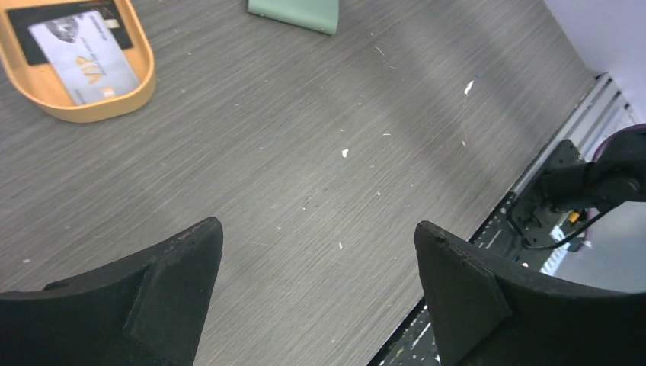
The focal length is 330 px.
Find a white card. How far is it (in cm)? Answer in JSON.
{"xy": [75, 38], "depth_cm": 29.1}
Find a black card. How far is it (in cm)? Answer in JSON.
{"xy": [25, 17], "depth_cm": 28.3}
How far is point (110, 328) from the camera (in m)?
0.070
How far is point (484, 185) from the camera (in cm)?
45.5
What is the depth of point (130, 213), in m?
0.295
